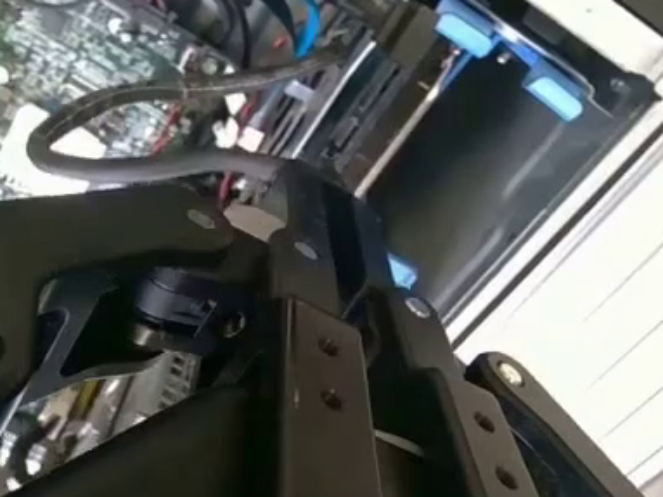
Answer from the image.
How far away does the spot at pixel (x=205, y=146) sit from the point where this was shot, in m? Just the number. 0.301
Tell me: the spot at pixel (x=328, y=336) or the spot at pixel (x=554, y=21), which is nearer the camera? spot at pixel (x=328, y=336)
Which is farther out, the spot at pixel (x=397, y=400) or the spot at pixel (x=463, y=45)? spot at pixel (x=463, y=45)
